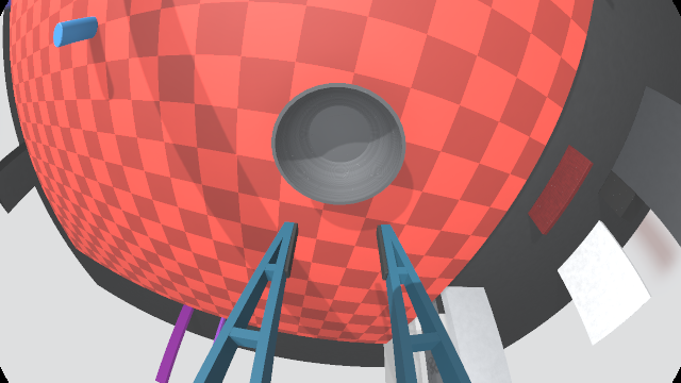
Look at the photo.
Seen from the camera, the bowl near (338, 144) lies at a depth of 20.6cm.
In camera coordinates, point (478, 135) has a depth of 19.6cm.
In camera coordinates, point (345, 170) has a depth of 21.6cm.
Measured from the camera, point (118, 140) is 20.8cm away.
